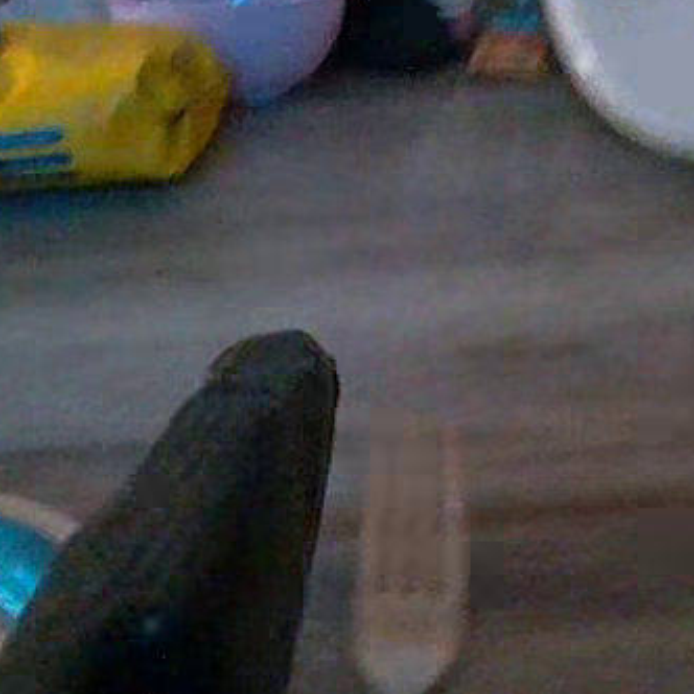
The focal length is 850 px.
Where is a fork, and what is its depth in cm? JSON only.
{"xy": [417, 538], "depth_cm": 21.4}
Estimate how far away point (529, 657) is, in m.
0.18
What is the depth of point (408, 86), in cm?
51.4
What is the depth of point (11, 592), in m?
0.18
